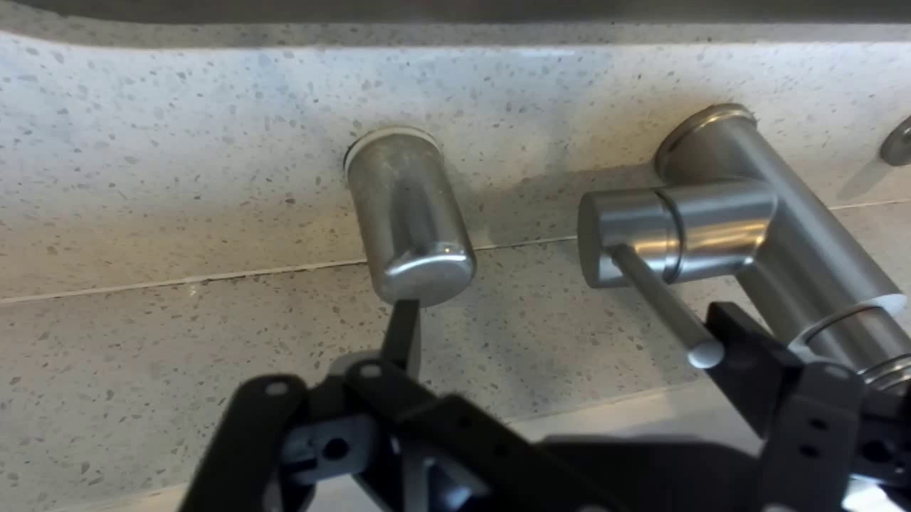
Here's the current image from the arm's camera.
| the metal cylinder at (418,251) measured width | 41 mm |
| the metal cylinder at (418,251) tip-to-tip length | 78 mm |
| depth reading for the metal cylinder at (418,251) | 197 mm |
